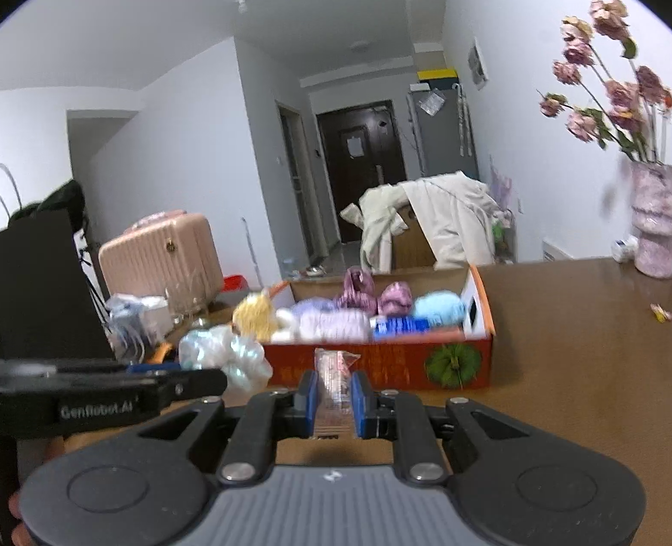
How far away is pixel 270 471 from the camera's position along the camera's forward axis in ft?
0.17

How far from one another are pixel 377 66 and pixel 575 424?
4805 millimetres

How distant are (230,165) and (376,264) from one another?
2172 mm

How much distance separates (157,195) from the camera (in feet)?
9.97

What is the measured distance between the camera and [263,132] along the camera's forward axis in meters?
2.92

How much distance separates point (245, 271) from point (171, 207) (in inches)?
43.50

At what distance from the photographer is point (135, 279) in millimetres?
670

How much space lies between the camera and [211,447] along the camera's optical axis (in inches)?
2.66

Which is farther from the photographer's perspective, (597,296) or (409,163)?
(409,163)

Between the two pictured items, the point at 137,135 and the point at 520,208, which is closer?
the point at 520,208

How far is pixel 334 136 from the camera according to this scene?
458.7 cm

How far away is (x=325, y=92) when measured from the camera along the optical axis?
4.37 m

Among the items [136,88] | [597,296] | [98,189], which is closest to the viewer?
[597,296]

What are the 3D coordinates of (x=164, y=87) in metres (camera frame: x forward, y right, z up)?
(2.659, -1.823, 2.055)

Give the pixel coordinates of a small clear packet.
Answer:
(333, 379)

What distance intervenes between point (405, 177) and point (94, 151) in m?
4.38

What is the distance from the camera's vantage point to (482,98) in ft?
6.44

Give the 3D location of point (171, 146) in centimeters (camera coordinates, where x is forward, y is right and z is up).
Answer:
(284.1, -170.2, 135.8)
